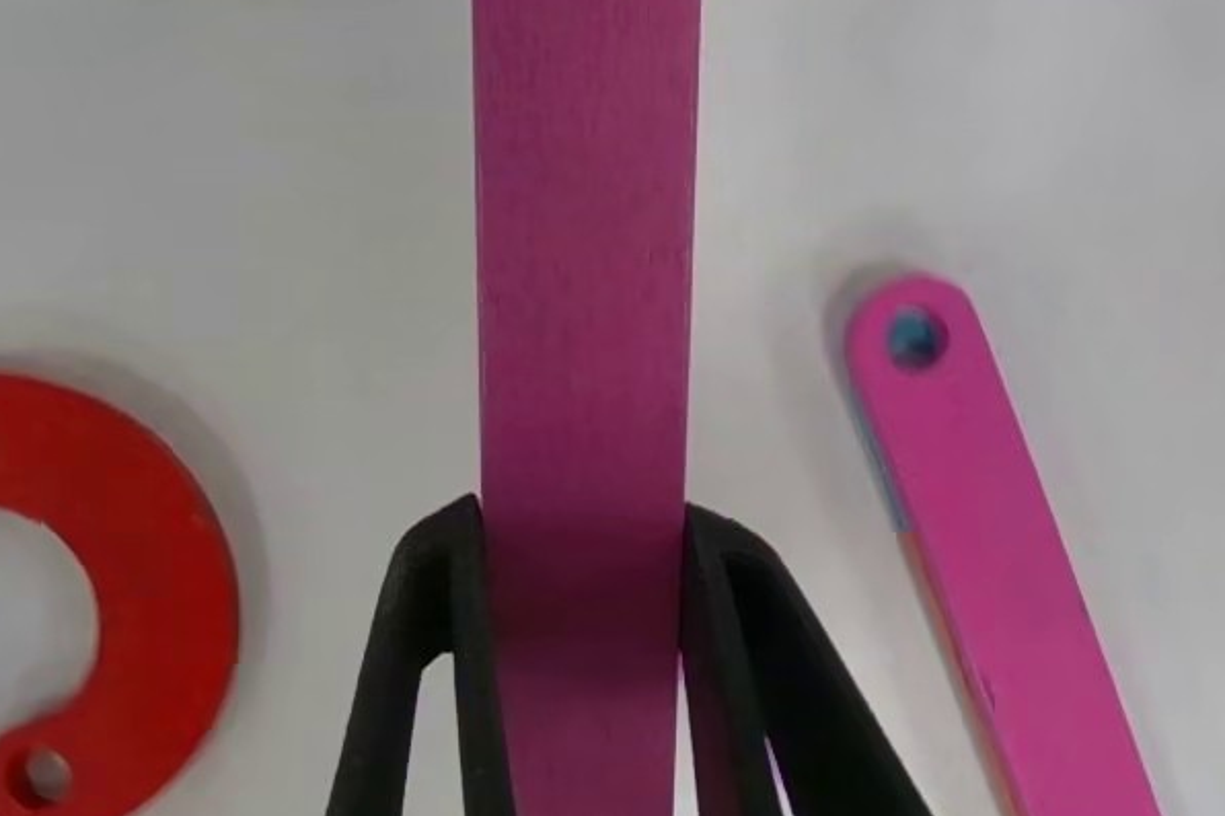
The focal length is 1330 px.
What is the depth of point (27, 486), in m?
0.194
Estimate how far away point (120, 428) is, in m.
0.195
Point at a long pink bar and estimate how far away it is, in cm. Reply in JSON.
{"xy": [936, 401], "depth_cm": 19.5}
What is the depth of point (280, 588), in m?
0.205
